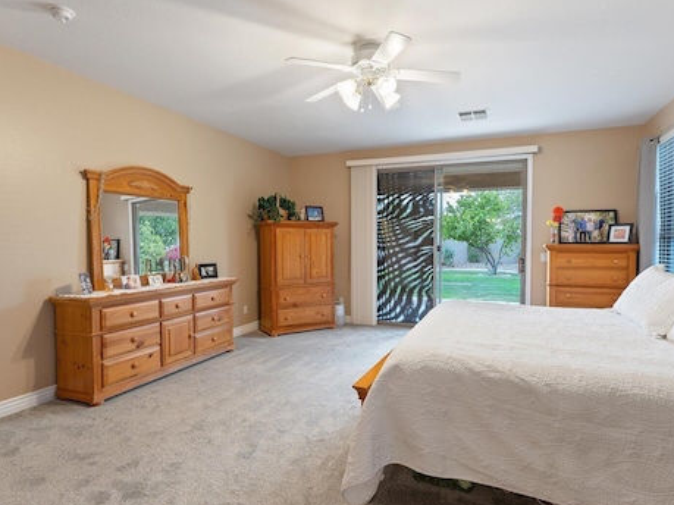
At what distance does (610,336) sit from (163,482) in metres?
2.49

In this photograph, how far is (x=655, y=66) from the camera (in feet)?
9.38

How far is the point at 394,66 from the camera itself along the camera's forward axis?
2999mm

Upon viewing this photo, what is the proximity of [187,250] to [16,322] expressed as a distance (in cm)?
166

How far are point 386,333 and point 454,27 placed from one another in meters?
3.67

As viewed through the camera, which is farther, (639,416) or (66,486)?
(66,486)

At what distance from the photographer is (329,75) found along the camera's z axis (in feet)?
10.3

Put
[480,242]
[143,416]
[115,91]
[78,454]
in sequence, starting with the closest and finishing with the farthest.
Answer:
[78,454], [143,416], [115,91], [480,242]

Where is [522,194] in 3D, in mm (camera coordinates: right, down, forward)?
(2418, -756, 4975)

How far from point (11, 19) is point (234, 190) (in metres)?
2.73

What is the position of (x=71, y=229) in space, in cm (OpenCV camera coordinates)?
(-216, -19, 326)

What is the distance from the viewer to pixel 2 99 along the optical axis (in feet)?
9.19

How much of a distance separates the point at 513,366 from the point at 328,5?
6.91 ft

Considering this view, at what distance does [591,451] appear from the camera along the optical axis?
142cm

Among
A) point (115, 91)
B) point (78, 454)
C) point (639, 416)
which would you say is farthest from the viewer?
point (115, 91)

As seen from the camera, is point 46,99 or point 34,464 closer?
point 34,464

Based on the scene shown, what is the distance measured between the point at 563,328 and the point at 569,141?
324cm

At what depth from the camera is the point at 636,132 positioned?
4325 mm

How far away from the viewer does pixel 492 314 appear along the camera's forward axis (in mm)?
2720

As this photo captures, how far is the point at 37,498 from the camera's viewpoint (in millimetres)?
1912

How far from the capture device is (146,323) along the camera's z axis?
133 inches

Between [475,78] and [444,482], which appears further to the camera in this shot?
[475,78]

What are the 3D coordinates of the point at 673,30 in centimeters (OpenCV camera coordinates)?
(211, -139, 235)
